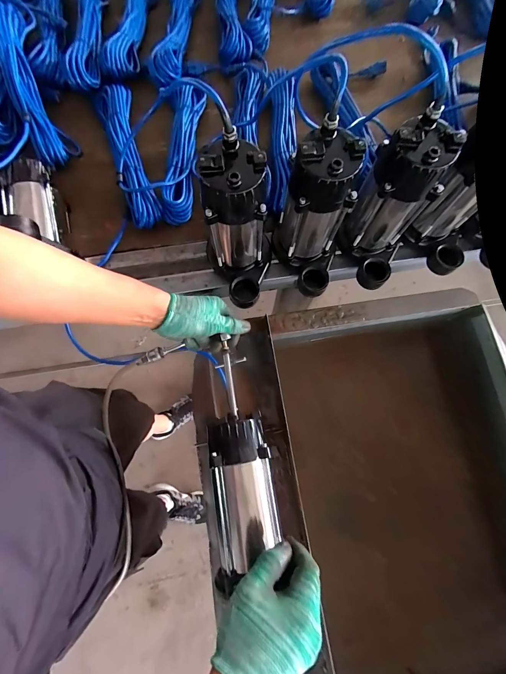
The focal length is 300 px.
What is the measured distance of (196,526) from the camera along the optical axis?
1.18m

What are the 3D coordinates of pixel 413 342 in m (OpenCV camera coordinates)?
(0.374, 0.013, 0.694)

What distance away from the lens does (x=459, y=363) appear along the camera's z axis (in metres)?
0.64

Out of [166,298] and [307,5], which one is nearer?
[166,298]

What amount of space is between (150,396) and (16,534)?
1.06 m

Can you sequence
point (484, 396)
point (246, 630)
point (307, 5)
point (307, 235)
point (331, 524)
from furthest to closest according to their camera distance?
point (307, 5)
point (331, 524)
point (484, 396)
point (307, 235)
point (246, 630)

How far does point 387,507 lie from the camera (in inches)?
25.56

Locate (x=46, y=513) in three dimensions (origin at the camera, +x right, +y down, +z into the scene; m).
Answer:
(-0.186, 0.160, 0.268)

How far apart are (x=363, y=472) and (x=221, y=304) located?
0.53 meters

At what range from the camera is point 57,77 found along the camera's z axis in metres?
0.68

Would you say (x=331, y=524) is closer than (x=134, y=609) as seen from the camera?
Yes

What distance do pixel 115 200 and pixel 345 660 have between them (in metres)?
1.00

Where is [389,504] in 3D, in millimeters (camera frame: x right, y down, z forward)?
(297, 365, 650)

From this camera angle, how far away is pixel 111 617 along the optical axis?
3.643 feet

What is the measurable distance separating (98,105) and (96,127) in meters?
0.04

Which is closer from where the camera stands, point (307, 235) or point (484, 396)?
point (307, 235)

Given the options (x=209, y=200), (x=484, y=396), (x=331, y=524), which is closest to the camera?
(x=209, y=200)

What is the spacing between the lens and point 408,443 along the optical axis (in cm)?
66.9

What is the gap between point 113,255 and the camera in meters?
0.60

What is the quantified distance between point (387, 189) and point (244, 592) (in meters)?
0.53

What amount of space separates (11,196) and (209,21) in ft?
2.54

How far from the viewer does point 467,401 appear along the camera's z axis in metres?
0.62

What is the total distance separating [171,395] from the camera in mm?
1275
